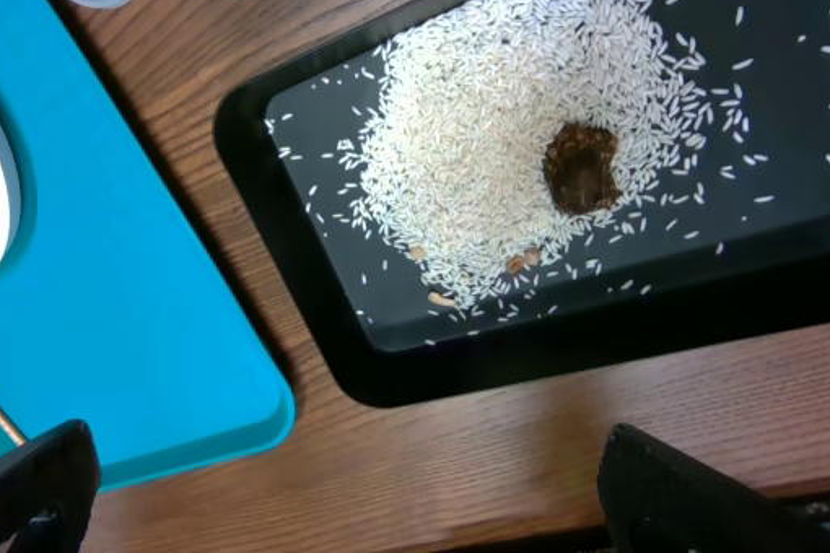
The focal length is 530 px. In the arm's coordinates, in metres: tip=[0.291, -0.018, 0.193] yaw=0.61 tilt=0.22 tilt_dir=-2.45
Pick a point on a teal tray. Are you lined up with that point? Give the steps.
Teal tray: at (101, 335)
Spot straight below the gripper: (432, 163)
Offset right in the picture: about -0.227 m
Offset up in the picture: about -0.143 m
Picture right, in the arm's axes = (cos(yaw), sin(yaw)) = (cos(0.61), sin(0.61)) = (0.820, 0.573)
Picture up, in the arm's axes = (-sin(yaw), cos(yaw)) = (-0.573, 0.820)
Move = offset right * picture right + offset up * picture up = -0.227 * (0.820, 0.573) + (-0.143) * (-0.573, 0.820) = (-0.104, -0.247) m
Target = tip + move = (0.291, -0.018) + (-0.104, -0.247) = (0.187, -0.265) m
Length of the move = sqrt((-0.104)^2 + (-0.247)^2) = 0.268 m
Lined up (within 0.02 m)? 0.268 >= 0.02, so no
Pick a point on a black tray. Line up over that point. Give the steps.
Black tray: at (793, 295)
Spot straight below the gripper: (432, 163)
Offset right in the picture: about 0.173 m
Offset up in the picture: about -0.049 m
Picture right, in the arm's axes = (cos(yaw), sin(yaw)) = (cos(0.61), sin(0.61)) = (0.820, 0.573)
Picture up, in the arm's axes = (-sin(yaw), cos(yaw)) = (-0.573, 0.820)
Move = offset right * picture right + offset up * picture up = 0.173 * (0.820, 0.573) + (-0.049) * (-0.573, 0.820) = (0.170, 0.059) m
Target = tip + move = (0.291, -0.018) + (0.170, 0.059) = (0.461, 0.041) m
Length of the move = sqrt(0.170^2 + 0.059^2) = 0.180 m
Lined up already (within 0.02 m)? 0.180 >= 0.02, so no
